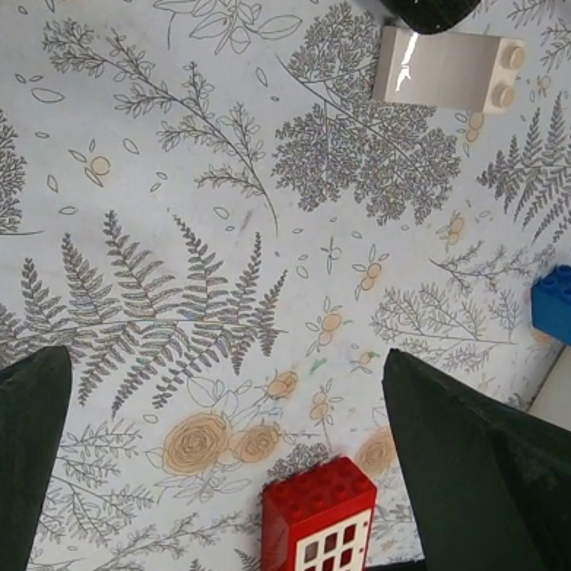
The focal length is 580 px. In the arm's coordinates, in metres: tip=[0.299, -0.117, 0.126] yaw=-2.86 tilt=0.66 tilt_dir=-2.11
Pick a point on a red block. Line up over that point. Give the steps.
Red block: pixel (320, 510)
Spot straight below the gripper: (100, 238)
Error right in the picture ≈ 0.105 m
Error up in the picture ≈ -0.178 m
Picture right, in the arm's axes = (cos(yaw), sin(yaw)) = (cos(-2.86), sin(-2.86)) = (-0.961, -0.278)
Picture up, in the arm's axes = (-sin(yaw), cos(yaw)) = (0.278, -0.961)
Move = error right × picture right + error up × picture up = 0.105 × (-0.961, -0.278) + (-0.178) × (0.278, -0.961) = (-0.150, 0.142) m
Goal = tip + move = (0.299, -0.117) + (-0.150, 0.142) = (0.149, 0.025) m
Length of the move = √((-0.150)² + 0.142²) = 0.207 m
Lined up already (within 0.02 m)? 0.207 ≥ 0.02, so no
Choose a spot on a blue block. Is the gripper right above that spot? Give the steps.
Blue block: pixel (570, 298)
Spot straight below the gripper: (100, 238)
Error right in the picture ≈ 0.294 m
Error up in the picture ≈ -0.082 m
Picture right, in the arm's axes = (cos(yaw), sin(yaw)) = (cos(-2.86), sin(-2.86)) = (-0.961, -0.278)
Picture up, in the arm's axes = (-sin(yaw), cos(yaw)) = (0.278, -0.961)
Move = error right × picture right + error up × picture up = 0.294 × (-0.961, -0.278) + (-0.082) × (0.278, -0.961) = (-0.305, -0.003) m
Goal = tip + move = (0.299, -0.117) + (-0.305, -0.003) = (-0.006, -0.120) m
Length of the move = √((-0.305)² + (-0.003)²) = 0.305 m
Lined up (within 0.02 m)? 0.305 ≥ 0.02, so no
